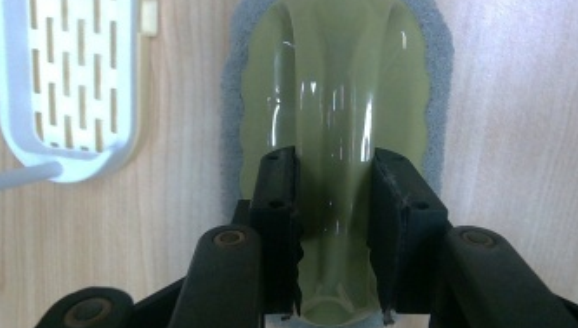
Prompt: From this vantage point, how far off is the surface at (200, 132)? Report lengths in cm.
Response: around 20.0 cm

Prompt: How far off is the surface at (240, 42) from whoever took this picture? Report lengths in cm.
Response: around 18.1 cm

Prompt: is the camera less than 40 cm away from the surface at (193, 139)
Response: yep

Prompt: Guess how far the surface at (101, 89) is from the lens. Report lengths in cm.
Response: around 18.8 cm

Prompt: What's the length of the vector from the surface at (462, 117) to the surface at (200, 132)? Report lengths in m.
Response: around 0.130 m

